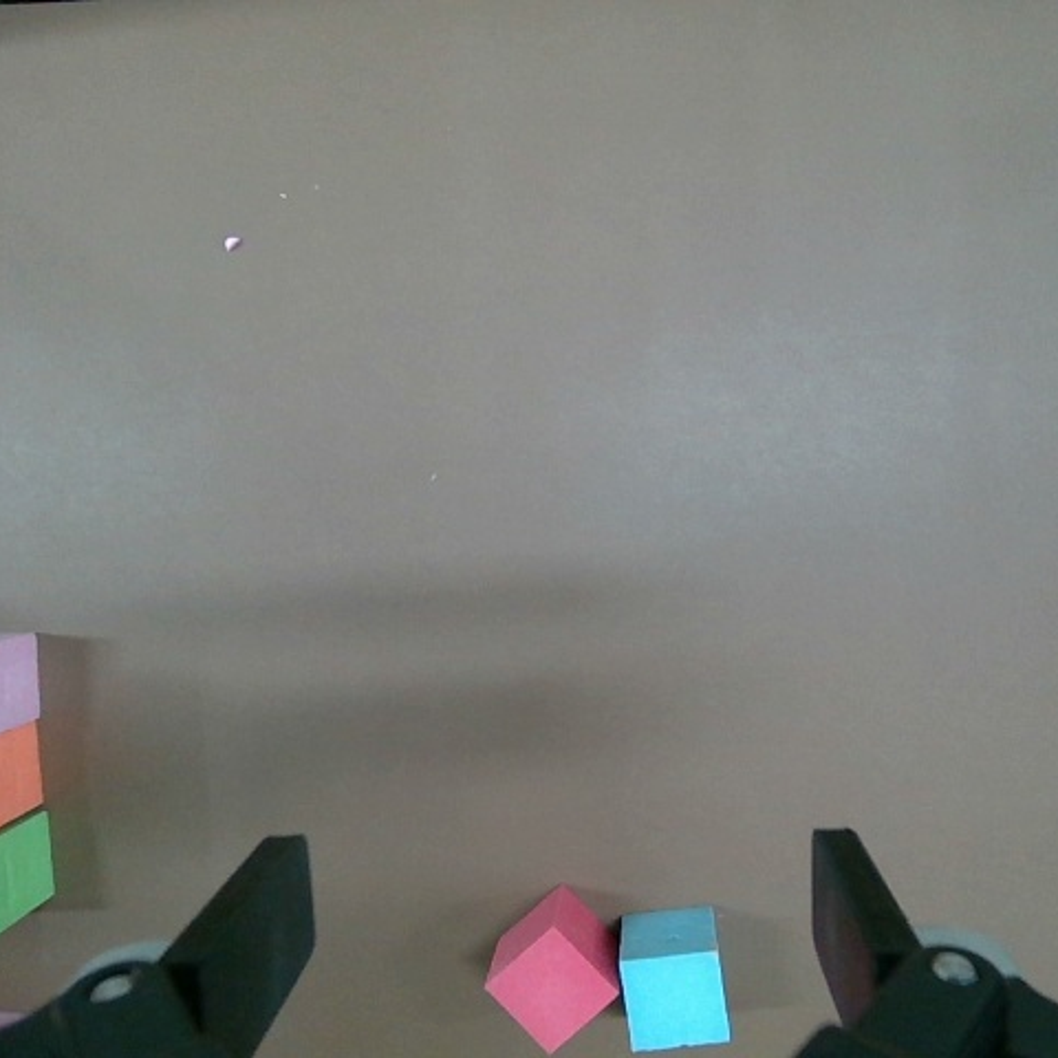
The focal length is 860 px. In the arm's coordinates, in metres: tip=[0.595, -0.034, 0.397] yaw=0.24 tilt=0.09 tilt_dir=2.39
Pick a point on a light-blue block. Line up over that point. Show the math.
Light-blue block: pixel (671, 964)
Going straight down, the gripper lands at: (628, 600)
Gap right in the image ≈ 0.025 m
Gap up in the image ≈ -0.218 m
Image right, in the arm's axes = (cos(yaw), sin(yaw)) = (cos(0.24), sin(0.24)) = (0.971, 0.238)
Image up, in the arm's axes = (-sin(yaw), cos(yaw)) = (-0.238, 0.971)
Move = gap right × image right + gap up × image up = 0.025 × (0.971, 0.238) + (-0.218) × (-0.238, 0.971) = (0.076, -0.206) m
Target = tip + move = (0.595, -0.034) + (0.076, -0.206) = (0.671, -0.240) m
Distance to move = √(0.076² + (-0.206)²) = 0.220 m
Already lined up (within 0.02 m)? 0.220 ≥ 0.02, so no
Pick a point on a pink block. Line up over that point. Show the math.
Pink block: pixel (554, 979)
Going straight down, the gripper lands at: (628, 600)
Gap right in the image ≈ -0.046 m
Gap up in the image ≈ -0.227 m
Image right, in the arm's axes = (cos(yaw), sin(yaw)) = (cos(0.24), sin(0.24)) = (0.971, 0.238)
Image up, in the arm's axes = (-sin(yaw), cos(yaw)) = (-0.238, 0.971)
Move = gap right × image right + gap up × image up = -0.046 × (0.971, 0.238) + (-0.227) × (-0.238, 0.971) = (0.009, -0.231) m
Target = tip + move = (0.595, -0.034) + (0.009, -0.231) = (0.604, -0.265) m
Distance to move = √(0.009² + (-0.231)²) = 0.231 m
Already lined up (within 0.02 m)? 0.231 ≥ 0.02, so no
